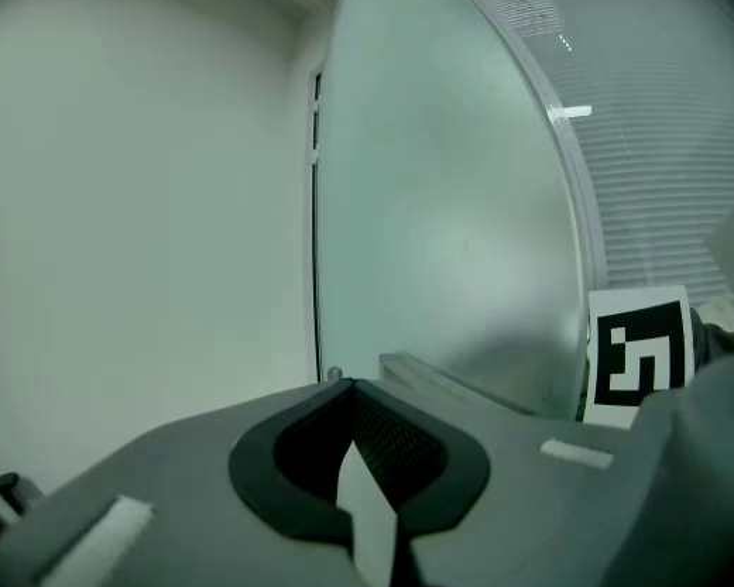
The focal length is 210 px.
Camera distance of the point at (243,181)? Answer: 79.7 cm
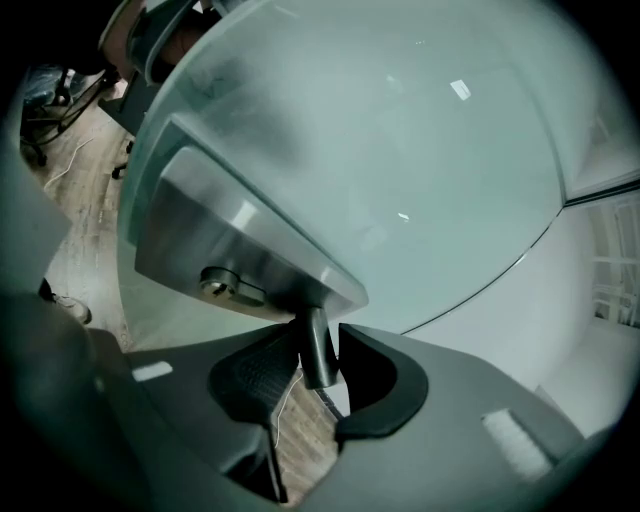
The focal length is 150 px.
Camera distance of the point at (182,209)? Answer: 4.8 cm
